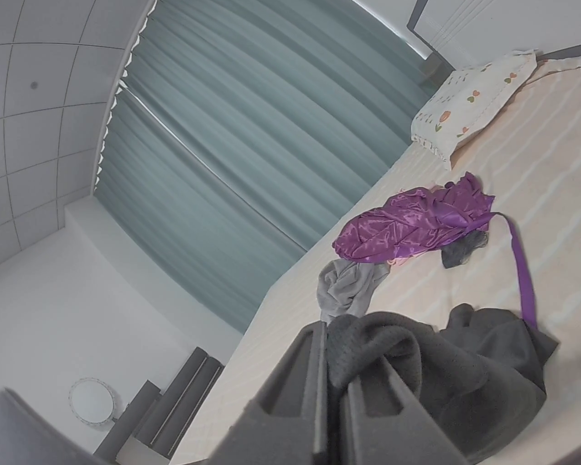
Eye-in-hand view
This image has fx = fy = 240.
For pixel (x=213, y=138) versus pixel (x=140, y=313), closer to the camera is pixel (x=213, y=138).
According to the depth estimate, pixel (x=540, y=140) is 0.3 meters from the camera.
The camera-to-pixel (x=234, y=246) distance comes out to 2.3 meters.
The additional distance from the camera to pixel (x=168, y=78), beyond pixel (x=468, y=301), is 1.4 meters.
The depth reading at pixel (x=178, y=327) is 2.6 meters.
